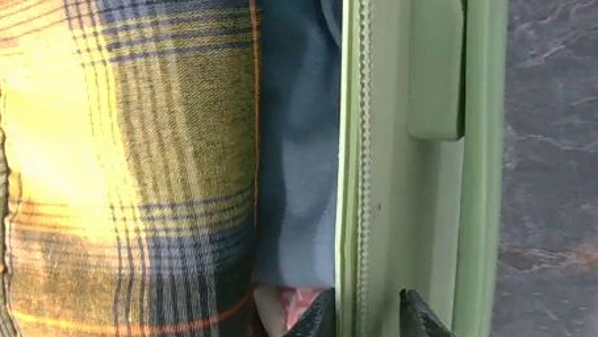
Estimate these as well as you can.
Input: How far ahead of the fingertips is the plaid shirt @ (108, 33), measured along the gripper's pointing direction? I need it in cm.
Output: 3.2
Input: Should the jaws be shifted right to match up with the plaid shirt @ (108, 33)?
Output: No.
